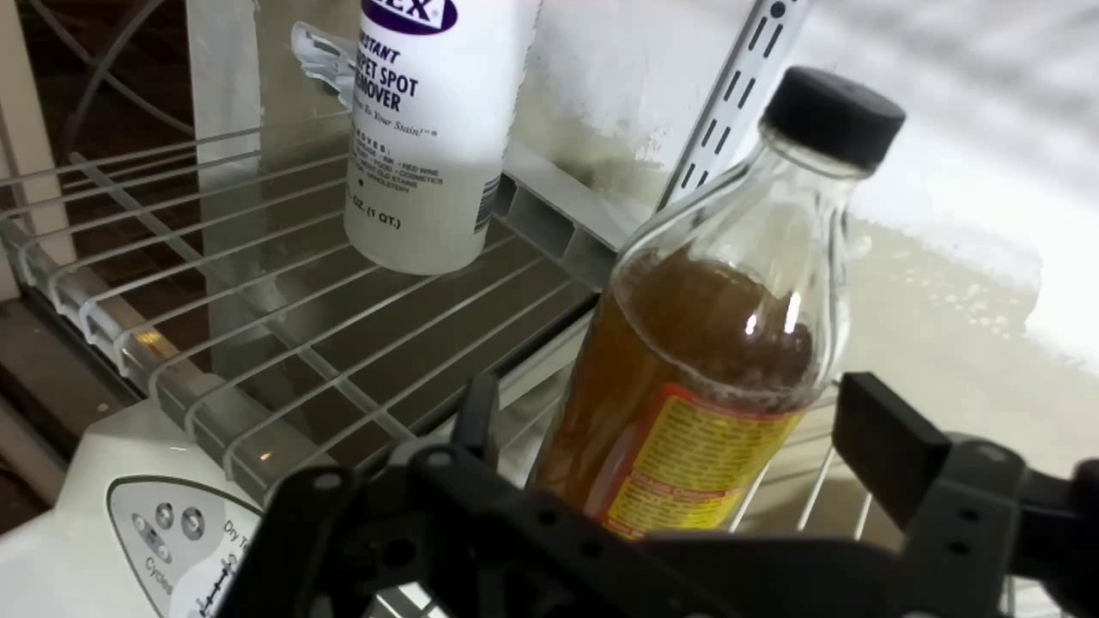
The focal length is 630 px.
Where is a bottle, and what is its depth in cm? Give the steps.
Pixel: (719, 324)
Edge pixels: (616, 260), (840, 350)
Size in the image = sqrt((840 - 616)^2 + (350 - 260)^2) = 241 px
True size ≈ 6.6 cm
Distance from the camera = focal length * true size / size in the image = 630 * 6.6 / 241 = 17.3 cm
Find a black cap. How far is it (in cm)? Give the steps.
Pixel: (834, 117)
Edge pixels: (777, 88), (889, 144)
Size in the image = sqrt((889 - 777)^2 + (144 - 88)^2) = 125 px
True size ≈ 2.9 cm
Distance from the camera = focal length * true size / size in the image = 630 * 2.9 / 125 = 14.6 cm
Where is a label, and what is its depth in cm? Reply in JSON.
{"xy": [700, 453], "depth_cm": 17.4}
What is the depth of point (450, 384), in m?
0.306
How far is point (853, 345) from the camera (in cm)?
41.5
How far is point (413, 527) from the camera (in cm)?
11.4
